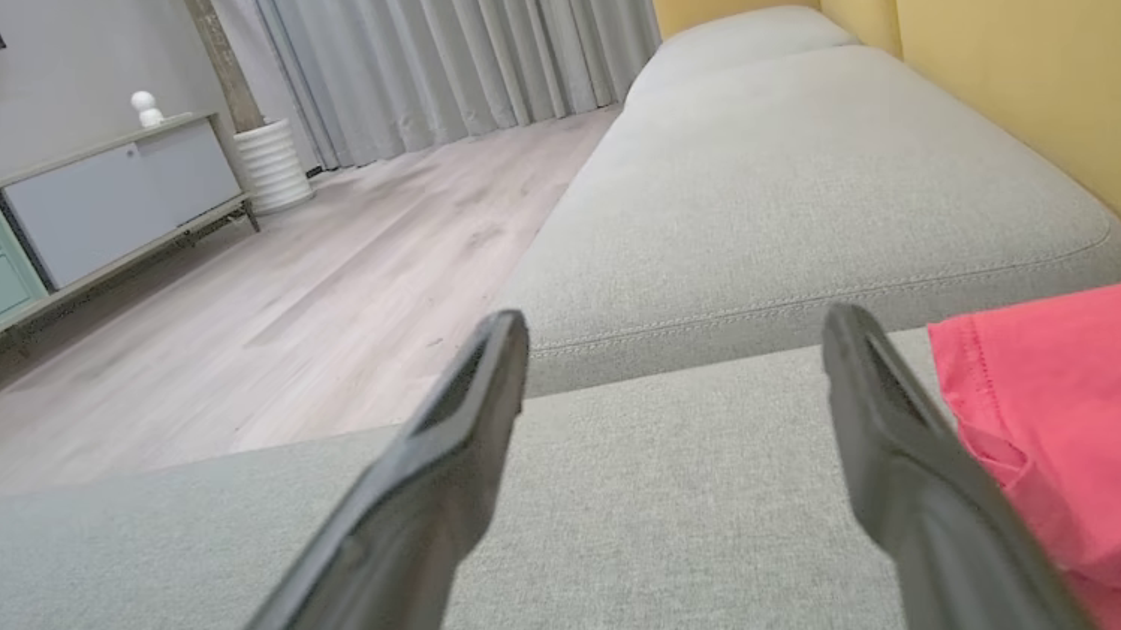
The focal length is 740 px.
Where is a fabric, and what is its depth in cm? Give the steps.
Pixel: (793, 184)
Opposite edges: (528, 250), (1035, 156)
Apparent span = sqrt((1035 - 528)**2 + (250 - 156)**2) = 516 px
True span ~ 49.4 cm
Distance = focal length * true span / apparent span = 740 * 49.4 / 516 = 70.8 cm
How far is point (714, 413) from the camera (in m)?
0.366
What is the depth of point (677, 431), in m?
0.359
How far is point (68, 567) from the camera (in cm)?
37.7
